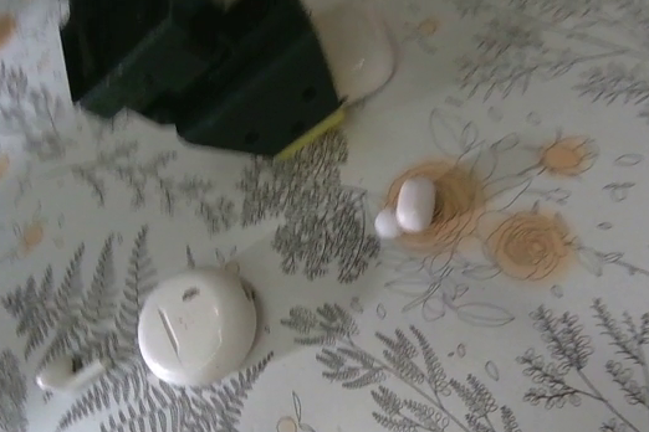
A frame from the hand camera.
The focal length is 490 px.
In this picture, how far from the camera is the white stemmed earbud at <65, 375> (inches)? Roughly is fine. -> 8 in or so.
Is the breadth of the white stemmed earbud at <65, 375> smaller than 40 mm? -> yes
